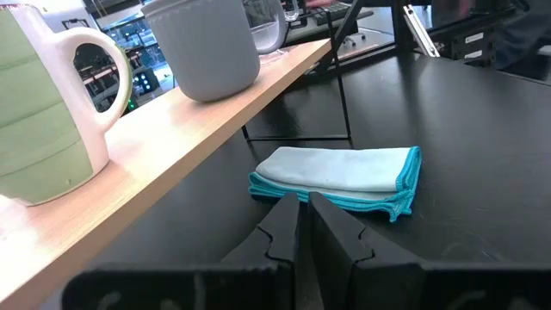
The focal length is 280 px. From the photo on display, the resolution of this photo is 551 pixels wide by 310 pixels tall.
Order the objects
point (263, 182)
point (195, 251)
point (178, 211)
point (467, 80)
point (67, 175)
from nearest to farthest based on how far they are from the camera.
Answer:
point (67, 175)
point (195, 251)
point (263, 182)
point (178, 211)
point (467, 80)

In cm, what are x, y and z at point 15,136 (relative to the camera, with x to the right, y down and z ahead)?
(-14.3, -1.2, 15.0)

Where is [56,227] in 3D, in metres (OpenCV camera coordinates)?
(-0.117, 0.037, 0.145)

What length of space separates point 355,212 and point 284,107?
1.272 feet

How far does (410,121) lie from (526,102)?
0.139 m

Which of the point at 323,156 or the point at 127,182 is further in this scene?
the point at 323,156

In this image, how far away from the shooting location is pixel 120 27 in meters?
4.494

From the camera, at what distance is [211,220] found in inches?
14.08

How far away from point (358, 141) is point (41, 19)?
1.181ft

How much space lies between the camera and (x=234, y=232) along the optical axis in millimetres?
324

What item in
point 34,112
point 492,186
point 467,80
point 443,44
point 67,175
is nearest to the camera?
point 34,112

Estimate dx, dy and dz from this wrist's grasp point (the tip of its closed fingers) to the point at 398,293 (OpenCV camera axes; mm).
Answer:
(8, 2, -67)

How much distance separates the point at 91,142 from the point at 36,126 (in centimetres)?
3.3

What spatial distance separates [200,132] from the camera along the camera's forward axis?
0.203 m

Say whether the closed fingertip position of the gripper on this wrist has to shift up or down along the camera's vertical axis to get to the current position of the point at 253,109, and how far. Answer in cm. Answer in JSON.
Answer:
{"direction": "up", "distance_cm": 5.9}

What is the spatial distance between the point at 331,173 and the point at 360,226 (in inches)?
10.33

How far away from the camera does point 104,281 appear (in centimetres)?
3.5

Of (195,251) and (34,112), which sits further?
(195,251)

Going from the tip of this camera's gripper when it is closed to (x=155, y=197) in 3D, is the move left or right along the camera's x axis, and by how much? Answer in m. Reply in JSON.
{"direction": "left", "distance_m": 0.081}

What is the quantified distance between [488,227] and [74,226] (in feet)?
0.962

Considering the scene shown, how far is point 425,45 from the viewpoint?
634 mm

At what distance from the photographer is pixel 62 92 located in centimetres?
16.5

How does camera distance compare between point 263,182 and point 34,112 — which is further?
point 263,182

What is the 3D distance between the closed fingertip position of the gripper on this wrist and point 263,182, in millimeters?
255

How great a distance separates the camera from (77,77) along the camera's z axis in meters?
0.181

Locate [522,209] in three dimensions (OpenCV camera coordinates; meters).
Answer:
(0.206, 0.044, 0.233)

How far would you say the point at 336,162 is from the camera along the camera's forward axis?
1.156 feet
